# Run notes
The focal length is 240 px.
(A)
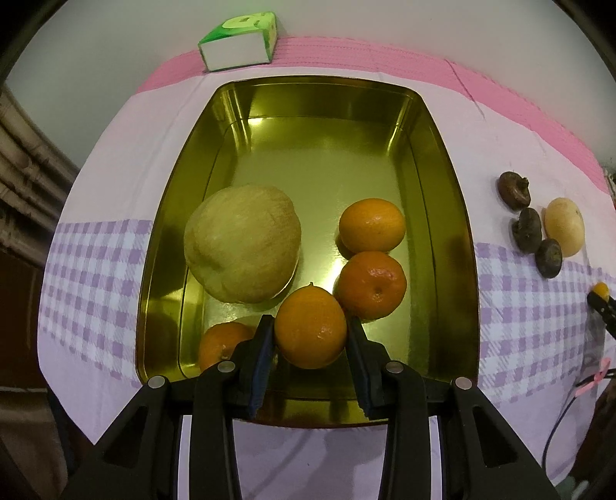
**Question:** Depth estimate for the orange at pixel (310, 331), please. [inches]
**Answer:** Approx. 3.8 inches

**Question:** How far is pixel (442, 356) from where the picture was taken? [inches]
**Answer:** Approx. 4.8 inches

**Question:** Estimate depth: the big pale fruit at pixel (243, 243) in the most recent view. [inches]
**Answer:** Approx. 3.7 inches

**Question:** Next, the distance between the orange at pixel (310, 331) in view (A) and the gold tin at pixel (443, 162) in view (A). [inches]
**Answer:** Approx. 5.2 inches

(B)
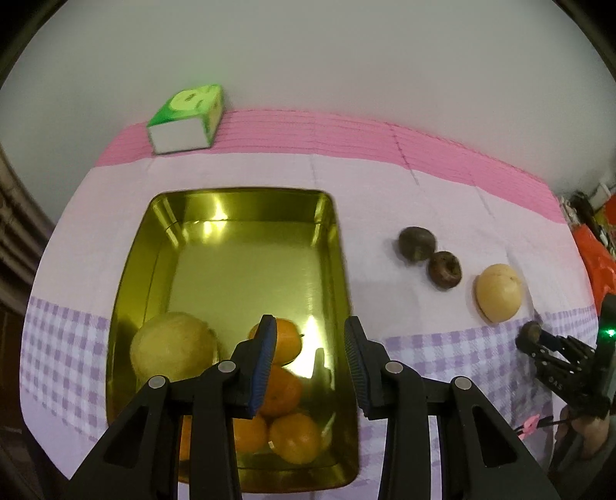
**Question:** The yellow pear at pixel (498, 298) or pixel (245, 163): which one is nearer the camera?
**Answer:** The yellow pear at pixel (498, 298)

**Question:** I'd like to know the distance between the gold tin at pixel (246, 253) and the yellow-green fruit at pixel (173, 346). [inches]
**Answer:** Approx. 4.5 inches

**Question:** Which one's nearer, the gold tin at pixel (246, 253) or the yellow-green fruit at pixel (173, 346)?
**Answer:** The yellow-green fruit

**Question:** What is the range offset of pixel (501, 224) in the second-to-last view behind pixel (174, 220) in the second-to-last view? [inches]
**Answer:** Approx. 1.3 inches

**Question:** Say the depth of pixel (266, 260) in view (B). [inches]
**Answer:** Approx. 8.4 inches

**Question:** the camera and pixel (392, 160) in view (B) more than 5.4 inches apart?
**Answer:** Yes

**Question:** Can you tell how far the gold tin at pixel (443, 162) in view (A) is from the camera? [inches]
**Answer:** Approx. 5.0 inches

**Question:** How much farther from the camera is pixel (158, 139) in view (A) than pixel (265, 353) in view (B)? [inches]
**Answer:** 4.0 inches

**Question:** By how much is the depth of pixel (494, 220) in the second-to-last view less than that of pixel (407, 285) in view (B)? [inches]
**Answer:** 2.2 inches

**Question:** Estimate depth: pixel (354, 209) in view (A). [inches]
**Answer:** Approx. 5.2 inches

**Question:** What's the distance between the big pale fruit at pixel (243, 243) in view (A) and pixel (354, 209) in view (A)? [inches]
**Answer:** Approx. 2.7 inches

